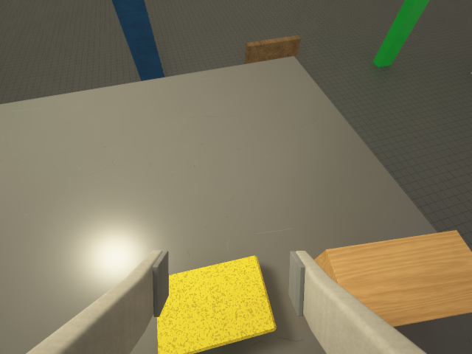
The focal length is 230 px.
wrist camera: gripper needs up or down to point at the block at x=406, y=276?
down

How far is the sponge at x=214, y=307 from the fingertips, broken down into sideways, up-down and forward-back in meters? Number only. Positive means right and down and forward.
[-0.01, 0.07, 0.08]

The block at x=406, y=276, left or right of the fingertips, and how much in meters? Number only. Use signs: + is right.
0.13

